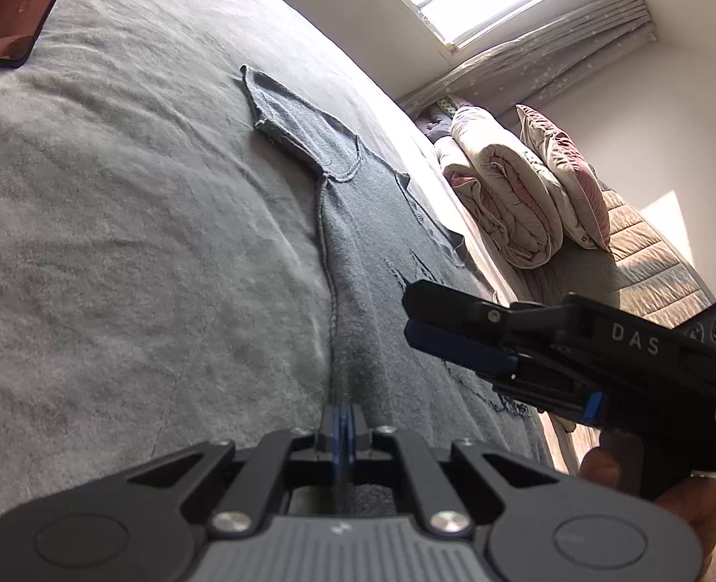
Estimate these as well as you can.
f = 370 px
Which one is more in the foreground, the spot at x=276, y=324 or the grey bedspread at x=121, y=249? The grey bedspread at x=121, y=249
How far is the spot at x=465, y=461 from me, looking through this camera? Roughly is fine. Roughly 8 centimeters
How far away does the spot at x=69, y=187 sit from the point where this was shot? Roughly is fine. Roughly 11 centimeters
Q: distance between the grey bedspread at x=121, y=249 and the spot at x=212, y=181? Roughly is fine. Roughly 8 centimeters
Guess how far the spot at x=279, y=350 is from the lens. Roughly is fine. Roughly 16 centimeters
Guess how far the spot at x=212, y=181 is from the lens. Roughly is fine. Roughly 18 centimeters
